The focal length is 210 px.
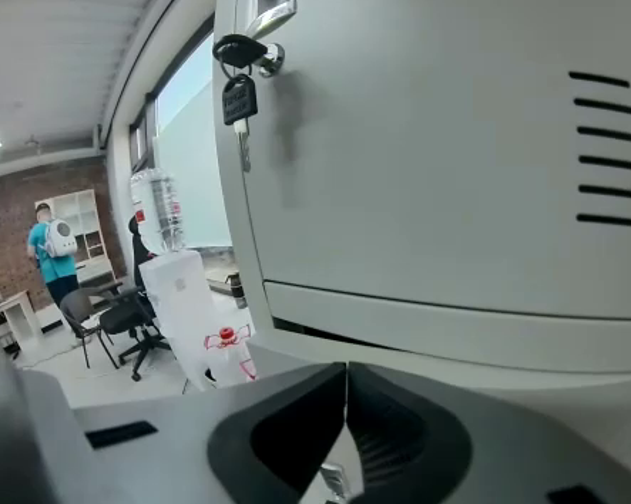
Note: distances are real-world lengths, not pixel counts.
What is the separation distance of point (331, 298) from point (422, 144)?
0.091 metres

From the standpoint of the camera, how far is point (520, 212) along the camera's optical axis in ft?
0.188

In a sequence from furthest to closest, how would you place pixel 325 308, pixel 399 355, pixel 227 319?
pixel 227 319, pixel 325 308, pixel 399 355

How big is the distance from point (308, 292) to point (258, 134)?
4.00 inches

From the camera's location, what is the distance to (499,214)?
0.063m

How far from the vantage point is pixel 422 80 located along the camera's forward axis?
6.5 centimetres

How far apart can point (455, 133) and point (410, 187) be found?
2.8 cm

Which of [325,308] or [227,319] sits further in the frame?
[227,319]

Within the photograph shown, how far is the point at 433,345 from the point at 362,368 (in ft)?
0.124

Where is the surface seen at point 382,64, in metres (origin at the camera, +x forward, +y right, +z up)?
(0.072, 0.026, 0.081)

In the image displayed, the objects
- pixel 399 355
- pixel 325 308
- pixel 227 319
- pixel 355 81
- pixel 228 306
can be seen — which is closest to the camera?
pixel 355 81

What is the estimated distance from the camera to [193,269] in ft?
3.560

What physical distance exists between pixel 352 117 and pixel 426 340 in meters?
0.113

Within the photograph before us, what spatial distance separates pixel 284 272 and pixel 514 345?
0.134 metres

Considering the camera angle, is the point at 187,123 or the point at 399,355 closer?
the point at 399,355

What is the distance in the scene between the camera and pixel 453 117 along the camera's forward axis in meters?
0.063

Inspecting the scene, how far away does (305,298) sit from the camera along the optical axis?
0.442ft

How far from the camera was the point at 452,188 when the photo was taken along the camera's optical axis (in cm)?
7.1

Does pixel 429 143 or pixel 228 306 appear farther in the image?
pixel 228 306

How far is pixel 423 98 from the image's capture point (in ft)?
0.222

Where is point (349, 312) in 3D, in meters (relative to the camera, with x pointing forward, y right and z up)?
(0.117, 0.019, -0.034)

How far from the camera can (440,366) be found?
9.3cm

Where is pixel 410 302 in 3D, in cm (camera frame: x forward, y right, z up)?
(9.5, 4.5, -2.4)
